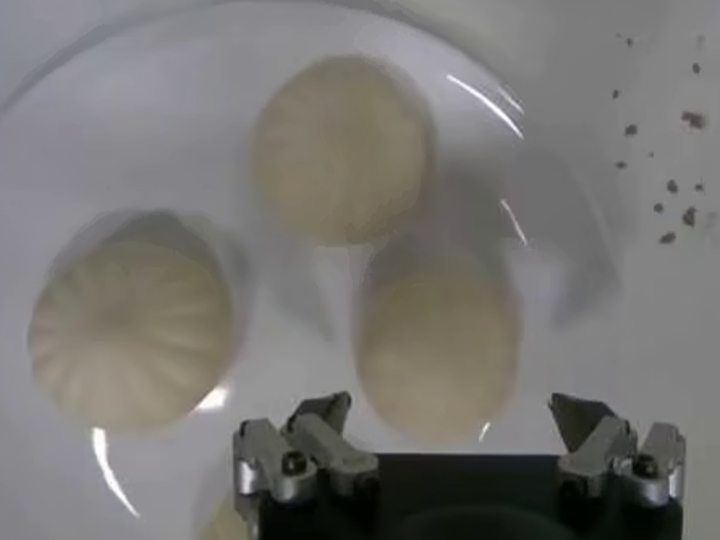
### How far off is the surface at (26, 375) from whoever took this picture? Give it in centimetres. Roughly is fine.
roughly 25 centimetres

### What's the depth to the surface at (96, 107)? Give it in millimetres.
roughly 247 millimetres

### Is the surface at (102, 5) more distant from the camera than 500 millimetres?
no

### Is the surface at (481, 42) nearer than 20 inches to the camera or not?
yes

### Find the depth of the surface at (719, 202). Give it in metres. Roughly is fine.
roughly 0.28 metres

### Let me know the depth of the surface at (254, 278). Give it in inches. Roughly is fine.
roughly 10 inches

